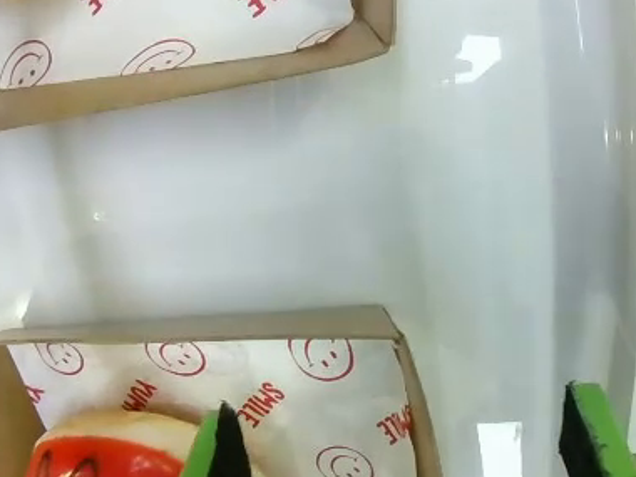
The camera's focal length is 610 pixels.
**Depth to the surface at (149, 394), please. I need it in cm. Answer in JSON.**
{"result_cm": 17.4}

**Depth to the surface at (74, 153), please. I need it in cm. Answer in JSON.**
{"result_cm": 15.2}

**Depth to the surface at (263, 66), please. I need it in cm. Answer in JSON.**
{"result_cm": 11.7}

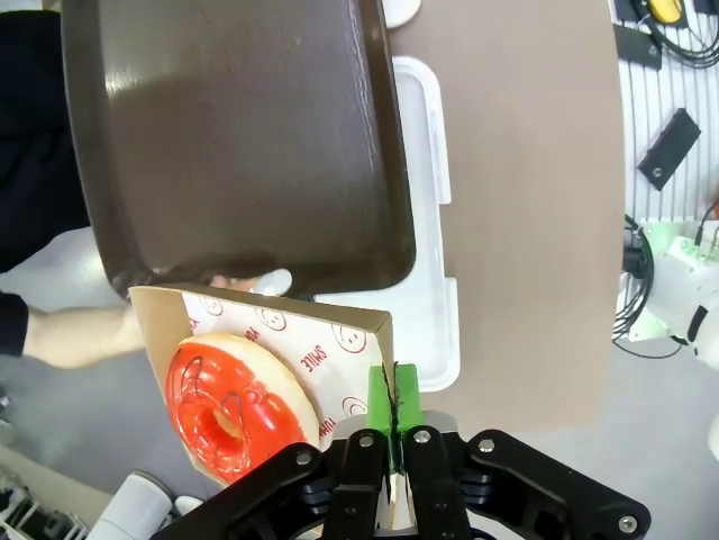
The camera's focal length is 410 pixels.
**Depth to the paper liner seen at (305, 350), please. I need it in cm. Answer in JSON.**
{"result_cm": 16.2}

**Depth to the surface at (338, 340), please. I need it in cm. Answer in JSON.**
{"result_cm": 15.3}

**Depth to the surface at (157, 208), please. I need it in cm. Answer in JSON.**
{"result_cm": 34.6}

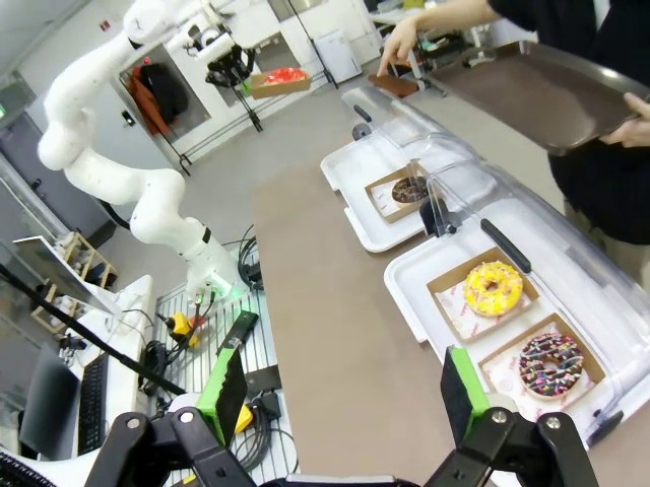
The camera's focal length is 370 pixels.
**Depth to the sprinkled donut seen at (553, 363), please. I need it in cm. Answer in JSON.**
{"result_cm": 41.0}

**Depth to the yellow donut seen at (493, 287), please. I need it in cm. Answer in JSON.**
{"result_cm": 54.1}

**Depth to the surface at (507, 378), please. I need it in cm. Answer in JSON.**
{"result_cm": 44.8}

